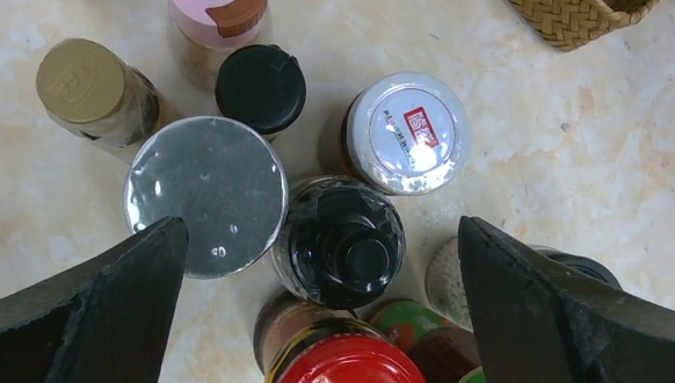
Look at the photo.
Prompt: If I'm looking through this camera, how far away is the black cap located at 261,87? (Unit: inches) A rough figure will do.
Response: 9 in.

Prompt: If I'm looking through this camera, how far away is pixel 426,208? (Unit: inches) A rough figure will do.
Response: 14 in.

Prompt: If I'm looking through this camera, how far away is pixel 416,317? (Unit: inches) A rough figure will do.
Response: 11 in.

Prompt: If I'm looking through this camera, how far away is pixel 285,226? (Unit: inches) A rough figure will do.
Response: 9 in.

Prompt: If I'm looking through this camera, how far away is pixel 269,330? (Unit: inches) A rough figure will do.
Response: 11 in.

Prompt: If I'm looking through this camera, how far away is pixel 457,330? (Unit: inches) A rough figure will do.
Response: 10 in.

